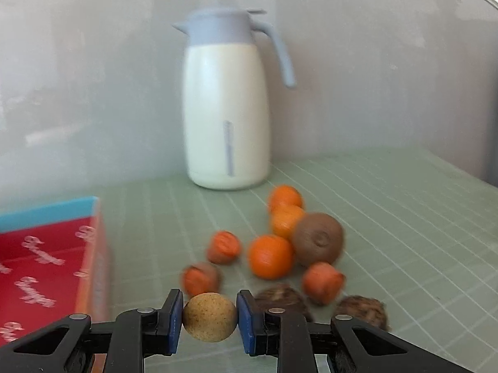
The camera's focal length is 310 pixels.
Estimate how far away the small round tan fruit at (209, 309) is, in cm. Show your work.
Real size: about 2.1 cm
Edge pixels: (209, 292), (209, 342)
Size in the image = 342 - 292 = 50 px
Depth = focal length * real size / size in the image = 310 * 2.1 / 50 = 13.0 cm
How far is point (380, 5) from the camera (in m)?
0.46
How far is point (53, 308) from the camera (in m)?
0.24
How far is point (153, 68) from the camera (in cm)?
46.1
